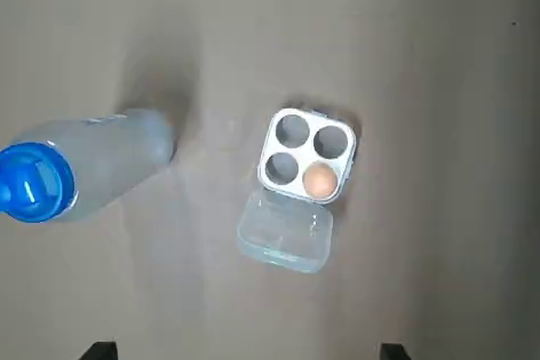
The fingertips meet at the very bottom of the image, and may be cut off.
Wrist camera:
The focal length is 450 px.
* **fingertips to the brown egg along approach axis (centimeters):** 37
* **the egg carton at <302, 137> separation from fingertips (centimeters):** 40
* **the egg box at <285, 225> separation from fingertips (centimeters):** 36
* **required TCP move to reach the bottle (centimeters; positive means right and down and forward):** [-16, -6, 19]
